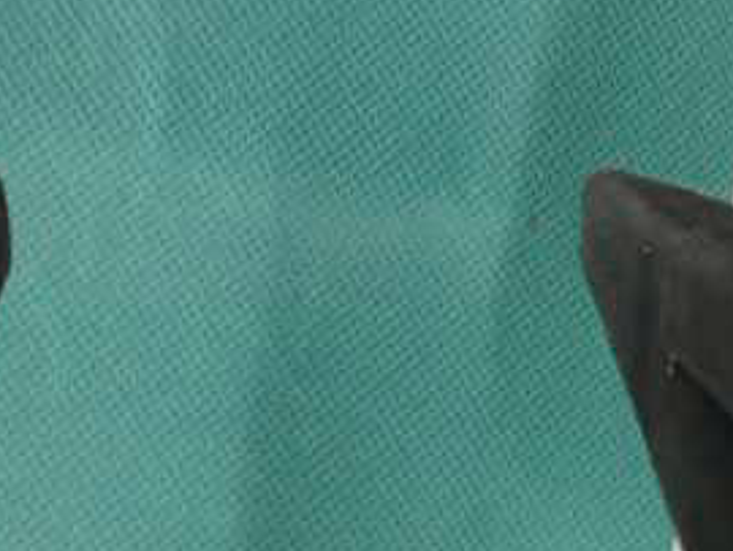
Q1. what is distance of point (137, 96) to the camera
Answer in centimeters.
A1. Point (137, 96) sits about 22.8 centimeters away.

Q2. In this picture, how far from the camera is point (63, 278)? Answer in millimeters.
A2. The depth is 226 millimeters.

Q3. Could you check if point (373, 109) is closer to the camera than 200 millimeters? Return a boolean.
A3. false

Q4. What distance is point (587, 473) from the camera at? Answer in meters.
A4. Estimated at 0.246 meters.

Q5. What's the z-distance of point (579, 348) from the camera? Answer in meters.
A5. The camera is 0.245 meters from point (579, 348).

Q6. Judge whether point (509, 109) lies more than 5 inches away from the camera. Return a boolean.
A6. true

